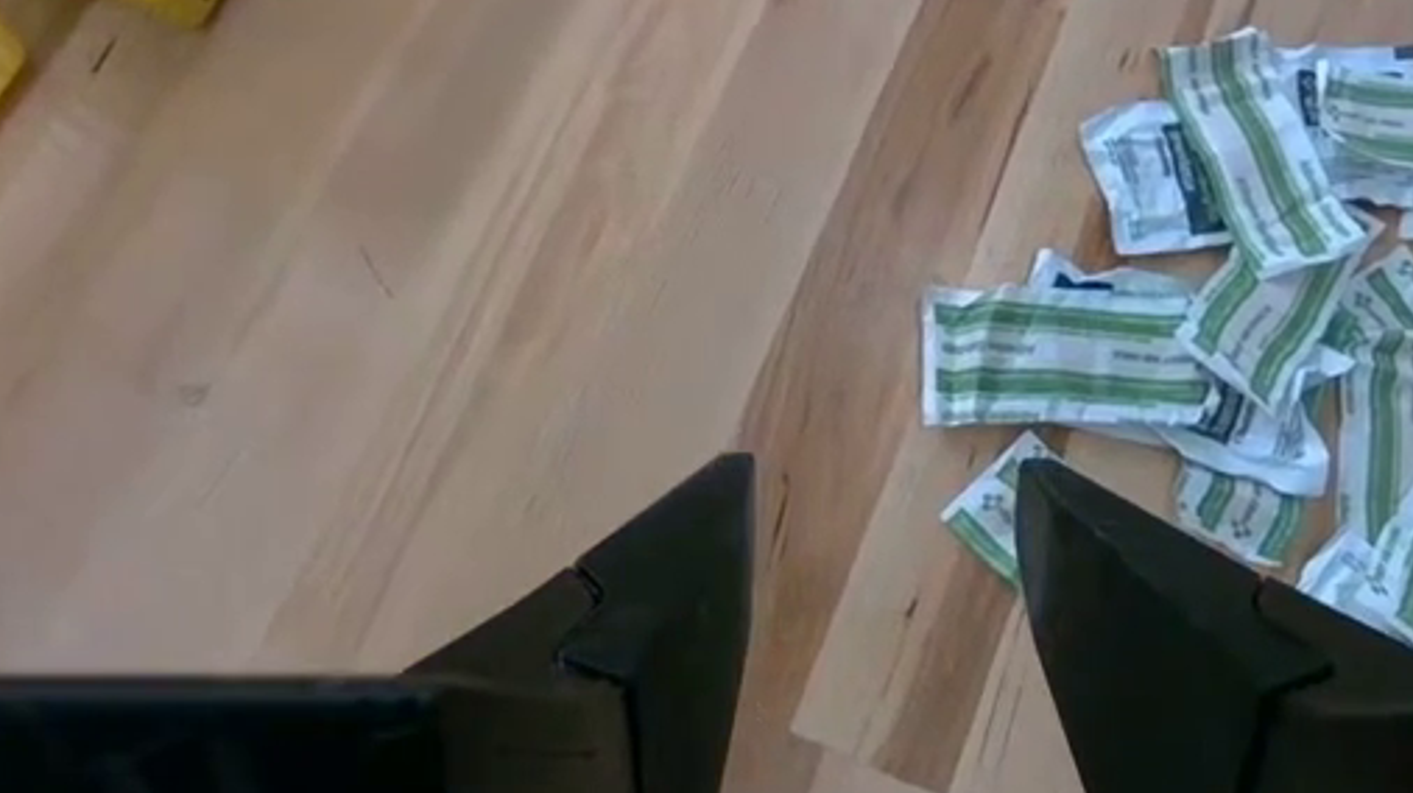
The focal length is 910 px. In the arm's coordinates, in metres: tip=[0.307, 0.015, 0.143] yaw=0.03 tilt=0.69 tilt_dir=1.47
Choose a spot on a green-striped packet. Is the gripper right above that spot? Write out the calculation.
Green-striped packet: pixel (1291, 224)
Going straight down, the gripper lands at: (796, 600)
Error right in the picture ≈ 0.144 m
Error up in the picture ≈ 0.106 m
Picture right, in the arm's axes = (cos(yaw), sin(yaw)) = (cos(0.03), sin(0.03)) = (1.000, 0.030)
Picture up, in the arm's axes = (-sin(yaw), cos(yaw)) = (-0.030, 1.000)
Move = error right × picture right + error up × picture up = 0.144 × (1.000, 0.030) + 0.106 × (-0.030, 1.000) = (0.141, 0.110) m
Target = tip + move = (0.307, 0.015) + (0.141, 0.110) = (0.448, 0.125) m
Distance to move = √(0.141² + 0.110²) = 0.179 m
Lined up (within 0.02 m)? 0.179 ≥ 0.02, so no
